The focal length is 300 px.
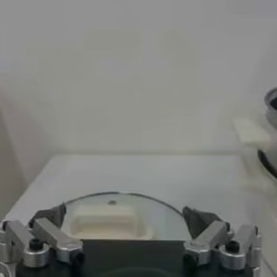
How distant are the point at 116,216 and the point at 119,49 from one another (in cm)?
40.9

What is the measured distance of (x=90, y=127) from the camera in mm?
762

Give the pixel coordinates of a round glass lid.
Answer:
(112,215)

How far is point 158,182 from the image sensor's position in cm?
63.1

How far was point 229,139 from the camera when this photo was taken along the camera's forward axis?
2.407 ft

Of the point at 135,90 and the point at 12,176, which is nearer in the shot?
the point at 135,90

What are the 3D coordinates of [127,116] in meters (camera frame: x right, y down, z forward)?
(-0.027, -0.055, 0.739)

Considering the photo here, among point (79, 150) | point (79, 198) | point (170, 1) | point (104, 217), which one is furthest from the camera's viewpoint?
point (79, 150)

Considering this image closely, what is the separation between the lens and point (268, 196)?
0.363 metres

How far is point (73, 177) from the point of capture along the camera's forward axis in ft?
2.170

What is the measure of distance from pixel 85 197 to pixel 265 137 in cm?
36.6

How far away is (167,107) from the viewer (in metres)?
0.720

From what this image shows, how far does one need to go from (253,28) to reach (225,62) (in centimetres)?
8.4

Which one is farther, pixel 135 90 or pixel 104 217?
pixel 135 90

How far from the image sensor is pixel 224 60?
66.8cm

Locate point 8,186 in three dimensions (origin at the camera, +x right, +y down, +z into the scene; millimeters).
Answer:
(-391, 146, 865)

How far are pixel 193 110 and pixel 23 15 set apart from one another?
1.494 ft

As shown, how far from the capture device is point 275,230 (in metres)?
0.377
